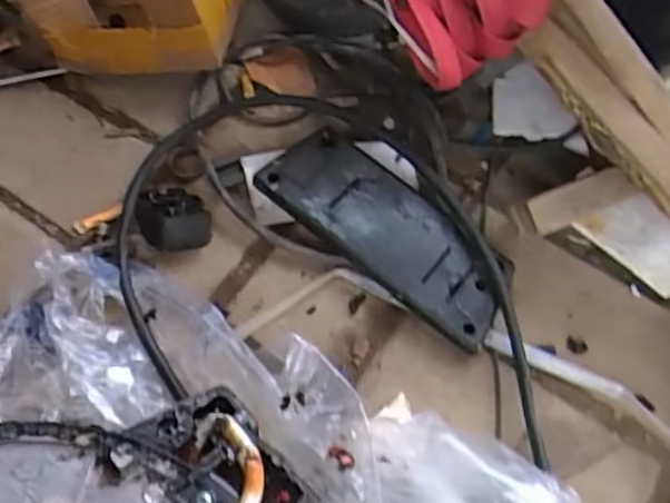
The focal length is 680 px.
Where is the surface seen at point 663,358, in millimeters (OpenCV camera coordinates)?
(221, 72, 459)

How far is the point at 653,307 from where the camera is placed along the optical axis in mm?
473

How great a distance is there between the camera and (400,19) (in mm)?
420

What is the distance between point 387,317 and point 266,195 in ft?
0.389

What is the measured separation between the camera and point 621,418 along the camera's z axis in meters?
0.435

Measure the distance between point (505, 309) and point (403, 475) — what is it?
0.444 ft

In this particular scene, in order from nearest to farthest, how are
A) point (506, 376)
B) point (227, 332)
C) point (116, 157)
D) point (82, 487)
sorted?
point (82, 487)
point (227, 332)
point (506, 376)
point (116, 157)

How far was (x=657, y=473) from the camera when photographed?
424 millimetres

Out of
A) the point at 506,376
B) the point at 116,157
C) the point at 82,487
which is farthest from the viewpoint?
the point at 116,157

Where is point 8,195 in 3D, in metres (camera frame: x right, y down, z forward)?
(-0.232, -0.040, 0.483)

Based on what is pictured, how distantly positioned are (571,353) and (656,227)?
0.117 meters

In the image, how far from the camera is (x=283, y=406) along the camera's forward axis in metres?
0.374

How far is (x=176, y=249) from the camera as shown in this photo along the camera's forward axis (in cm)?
45.8

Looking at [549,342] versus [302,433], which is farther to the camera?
[549,342]

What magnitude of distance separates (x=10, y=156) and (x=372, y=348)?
0.987 feet

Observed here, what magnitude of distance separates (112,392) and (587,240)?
13.34 inches

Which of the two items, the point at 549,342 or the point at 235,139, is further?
the point at 235,139

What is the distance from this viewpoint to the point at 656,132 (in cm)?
41.1

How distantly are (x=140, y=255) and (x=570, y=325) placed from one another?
296mm

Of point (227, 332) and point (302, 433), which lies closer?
point (302, 433)

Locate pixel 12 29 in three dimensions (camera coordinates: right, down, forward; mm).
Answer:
(-261, -180, 551)

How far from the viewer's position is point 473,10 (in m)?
0.423

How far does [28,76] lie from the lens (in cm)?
53.1
